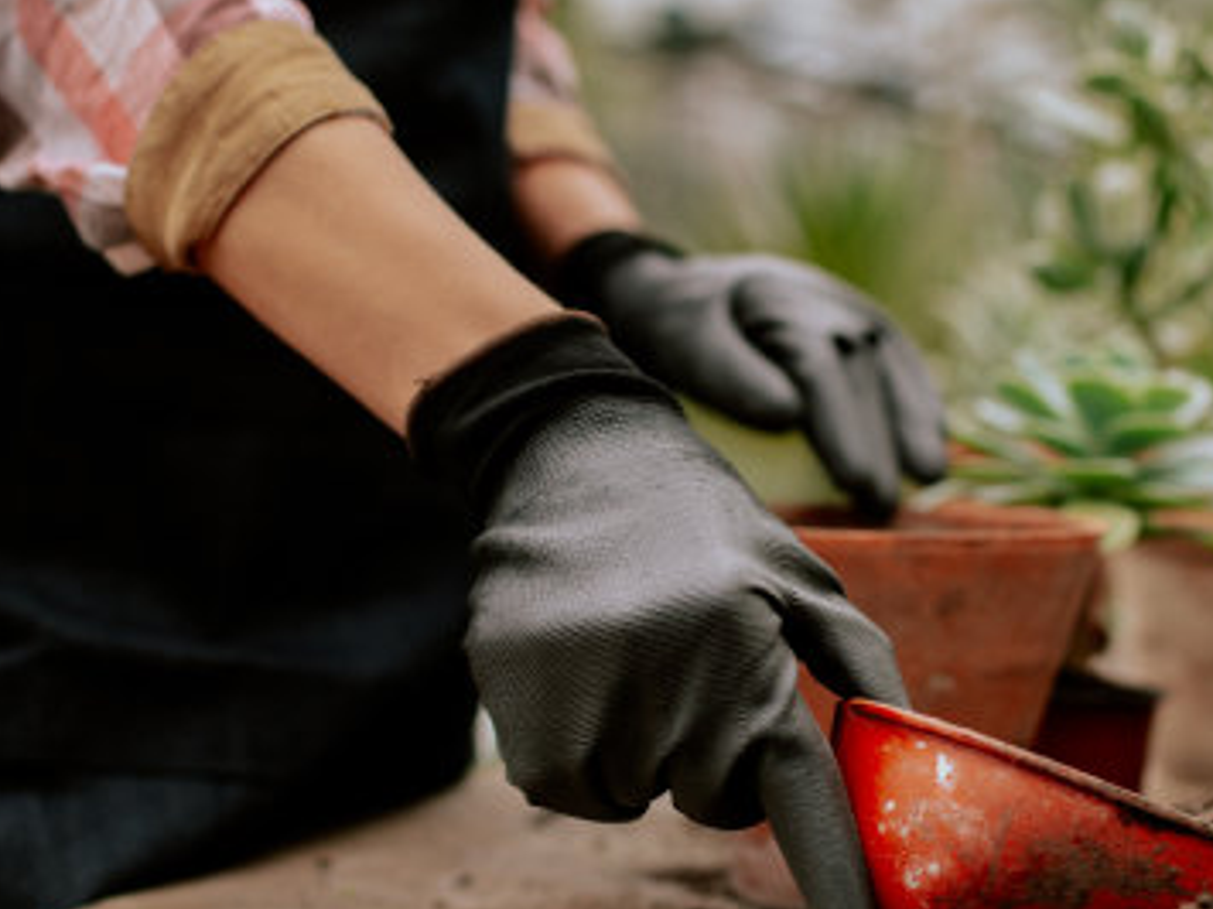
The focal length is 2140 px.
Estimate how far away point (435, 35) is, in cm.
82.0
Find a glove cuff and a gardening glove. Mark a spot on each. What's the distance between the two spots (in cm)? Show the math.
Glove cuff: pixel (514, 398), depth ≈ 60.4 cm
Gardening glove: pixel (647, 609), depth ≈ 55.6 cm
Difference across the image ≈ 7.0 cm
Depth difference = 60.4 − 55.6 = 4.8 cm
Straight-line distance = √(difference across the image² + depth difference²) = √(7.0² + 4.8²) = 8.5 cm
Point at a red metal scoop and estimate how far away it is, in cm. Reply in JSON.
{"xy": [1009, 852], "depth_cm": 54.1}
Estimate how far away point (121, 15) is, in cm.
62.2
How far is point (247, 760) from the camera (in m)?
0.79
